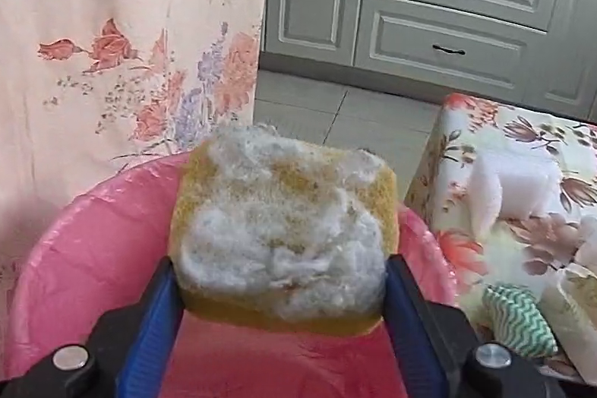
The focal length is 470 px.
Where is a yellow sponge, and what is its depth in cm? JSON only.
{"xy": [282, 230], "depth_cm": 12.2}
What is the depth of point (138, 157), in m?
0.439
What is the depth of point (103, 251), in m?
0.295
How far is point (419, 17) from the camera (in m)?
1.678
